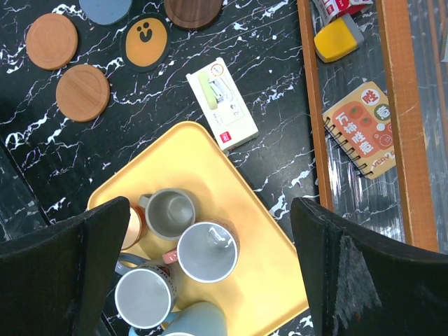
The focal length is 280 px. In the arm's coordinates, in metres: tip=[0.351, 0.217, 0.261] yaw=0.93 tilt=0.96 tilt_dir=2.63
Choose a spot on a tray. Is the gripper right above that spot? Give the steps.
Tray: pixel (263, 294)
Where the gripper would land: (244, 194)
Gap right in the picture ≈ 0.024 m
Gap up in the picture ≈ -0.137 m
Picture right, in the arm's axes = (cos(yaw), sin(yaw)) = (cos(0.93), sin(0.93)) = (0.598, 0.802)
Picture up, in the arm's axes = (-sin(yaw), cos(yaw)) = (-0.802, 0.598)
Move = gap right * picture right + gap up * picture up = 0.024 * (0.598, 0.802) + (-0.137) * (-0.802, 0.598) = (0.124, -0.063) m
Target = tip + move = (0.351, 0.217) + (0.124, -0.063) = (0.475, 0.154) m
Length of the move = sqrt(0.124^2 + (-0.063)^2) = 0.139 m
Lined up (within 0.02 m)? 0.139 >= 0.02, so no
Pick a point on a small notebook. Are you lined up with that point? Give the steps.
Small notebook: pixel (358, 124)
Where the gripper would land: (244, 194)
Gap right in the picture ≈ 0.147 m
Gap up in the picture ≈ 0.090 m
Picture right, in the arm's axes = (cos(yaw), sin(yaw)) = (cos(0.93), sin(0.93)) = (0.598, 0.802)
Picture up, in the arm's axes = (-sin(yaw), cos(yaw)) = (-0.802, 0.598)
Move = gap right * picture right + gap up * picture up = 0.147 * (0.598, 0.802) + 0.090 * (-0.802, 0.598) = (0.016, 0.172) m
Target = tip + move = (0.351, 0.217) + (0.016, 0.172) = (0.367, 0.389) m
Length of the move = sqrt(0.016^2 + 0.172^2) = 0.173 m
Lined up (within 0.02 m)? 0.173 >= 0.02, so no
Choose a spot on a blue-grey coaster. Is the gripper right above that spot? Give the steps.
Blue-grey coaster: pixel (103, 12)
Where the gripper would land: (244, 194)
Gap right in the picture ≈ -0.218 m
Gap up in the picture ≈ 0.284 m
Picture right, in the arm's axes = (cos(yaw), sin(yaw)) = (cos(0.93), sin(0.93)) = (0.598, 0.802)
Picture up, in the arm's axes = (-sin(yaw), cos(yaw)) = (-0.802, 0.598)
Move = gap right * picture right + gap up * picture up = -0.218 * (0.598, 0.802) + 0.284 * (-0.802, 0.598) = (-0.358, -0.005) m
Target = tip + move = (0.351, 0.217) + (-0.358, -0.005) = (-0.007, 0.212) m
Length of the move = sqrt((-0.358)^2 + (-0.005)^2) = 0.358 m
Lined up (within 0.02 m)? 0.358 >= 0.02, so no
